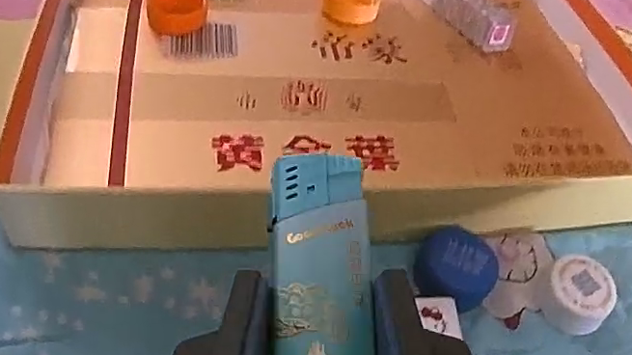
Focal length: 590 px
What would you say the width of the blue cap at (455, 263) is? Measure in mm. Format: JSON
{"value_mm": 30}

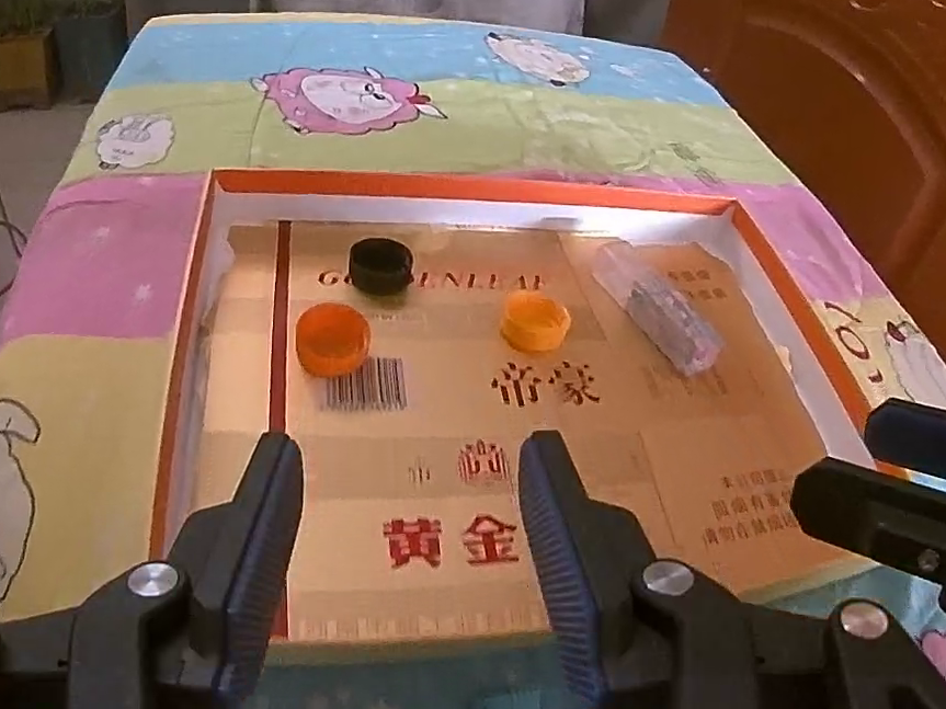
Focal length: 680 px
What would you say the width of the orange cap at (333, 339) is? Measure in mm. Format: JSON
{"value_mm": 30}

